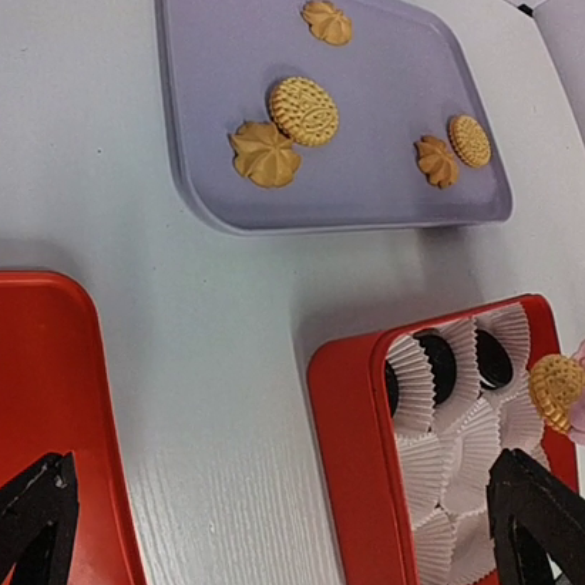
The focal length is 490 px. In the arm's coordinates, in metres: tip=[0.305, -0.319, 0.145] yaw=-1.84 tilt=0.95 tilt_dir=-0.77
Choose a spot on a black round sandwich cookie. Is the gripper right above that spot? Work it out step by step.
Black round sandwich cookie: at (494, 365)
Spot straight below the gripper: (122, 442)
Error right in the picture ≈ 0.245 m
Error up in the picture ≈ 0.044 m
Picture right, in the arm's axes = (cos(yaw), sin(yaw)) = (cos(-1.84), sin(-1.84)) = (-0.266, -0.964)
Picture up, in the arm's axes = (-sin(yaw), cos(yaw)) = (0.964, -0.266)
Move = error right * picture right + error up * picture up = 0.245 * (-0.266, -0.964) + 0.044 * (0.964, -0.266) = (-0.023, -0.248) m
Goal = tip + move = (0.305, -0.319) + (-0.023, -0.248) = (0.282, -0.567) m
Length of the move = sqrt((-0.023)^2 + (-0.248)^2) = 0.249 m
Lined up (within 0.02 m)? 0.249 >= 0.02, so no
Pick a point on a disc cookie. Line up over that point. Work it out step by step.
Disc cookie: at (302, 108)
Spot straight below the gripper: (122, 442)
Error right in the picture ≈ 0.090 m
Error up in the picture ≈ 0.198 m
Picture right, in the arm's axes = (cos(yaw), sin(yaw)) = (cos(-1.84), sin(-1.84)) = (-0.266, -0.964)
Picture up, in the arm's axes = (-sin(yaw), cos(yaw)) = (0.964, -0.266)
Move = error right * picture right + error up * picture up = 0.090 * (-0.266, -0.964) + 0.198 * (0.964, -0.266) = (0.167, -0.139) m
Goal = tip + move = (0.305, -0.319) + (0.167, -0.139) = (0.472, -0.458) m
Length of the move = sqrt(0.167^2 + (-0.139)^2) = 0.217 m
Lined up before moving (within 0.02 m)? 0.217 >= 0.02, so no
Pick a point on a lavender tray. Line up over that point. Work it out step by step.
Lavender tray: at (232, 30)
Spot straight below the gripper: (122, 442)
Error right in the picture ≈ 0.042 m
Error up in the picture ≈ 0.253 m
Picture right, in the arm's axes = (cos(yaw), sin(yaw)) = (cos(-1.84), sin(-1.84)) = (-0.266, -0.964)
Picture up, in the arm's axes = (-sin(yaw), cos(yaw)) = (0.964, -0.266)
Move = error right * picture right + error up * picture up = 0.042 * (-0.266, -0.964) + 0.253 * (0.964, -0.266) = (0.233, -0.108) m
Goal = tip + move = (0.305, -0.319) + (0.233, -0.108) = (0.538, -0.427) m
Length of the move = sqrt(0.233^2 + (-0.108)^2) = 0.257 m
Lined up before moving (within 0.02 m)? 0.257 >= 0.02, so no
